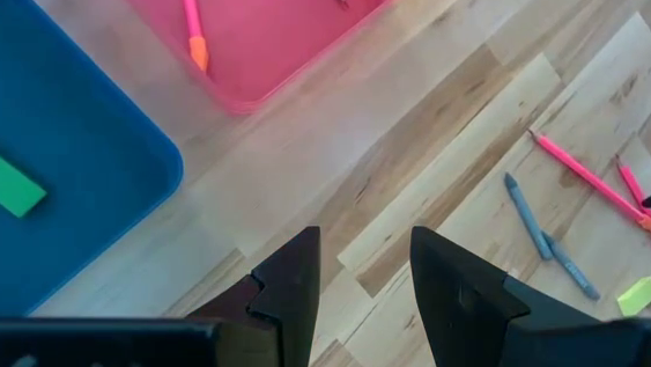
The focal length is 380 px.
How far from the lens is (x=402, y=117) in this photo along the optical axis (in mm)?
302

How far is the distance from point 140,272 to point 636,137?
0.473 meters

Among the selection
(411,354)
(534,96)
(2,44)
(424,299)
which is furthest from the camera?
(534,96)

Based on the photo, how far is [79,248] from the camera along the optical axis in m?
0.235

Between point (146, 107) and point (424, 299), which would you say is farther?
point (146, 107)

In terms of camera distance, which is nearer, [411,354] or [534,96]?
[411,354]

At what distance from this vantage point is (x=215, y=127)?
26.2 cm

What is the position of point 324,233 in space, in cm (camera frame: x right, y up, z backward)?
(-0.1, -3.7, -27.9)

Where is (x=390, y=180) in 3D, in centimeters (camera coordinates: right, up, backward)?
(5.2, 0.3, -29.6)

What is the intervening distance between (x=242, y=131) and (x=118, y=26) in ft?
0.343

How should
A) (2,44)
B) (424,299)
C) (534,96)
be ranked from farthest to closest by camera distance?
(534,96), (2,44), (424,299)

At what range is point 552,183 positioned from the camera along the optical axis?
34.0 cm

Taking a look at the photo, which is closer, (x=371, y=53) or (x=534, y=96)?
(x=371, y=53)

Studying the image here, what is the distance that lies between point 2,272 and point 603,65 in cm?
52.2

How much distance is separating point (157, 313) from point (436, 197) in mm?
221

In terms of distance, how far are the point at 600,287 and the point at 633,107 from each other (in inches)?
7.49

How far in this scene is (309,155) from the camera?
10.99 inches

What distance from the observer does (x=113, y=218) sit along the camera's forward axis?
9.51 inches

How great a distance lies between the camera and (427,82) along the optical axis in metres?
0.311

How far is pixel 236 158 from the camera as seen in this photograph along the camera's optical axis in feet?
0.869

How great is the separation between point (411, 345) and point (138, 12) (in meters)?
0.312

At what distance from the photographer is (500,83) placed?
33.1cm

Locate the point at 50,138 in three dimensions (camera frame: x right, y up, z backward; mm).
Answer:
(-170, 28, -235)
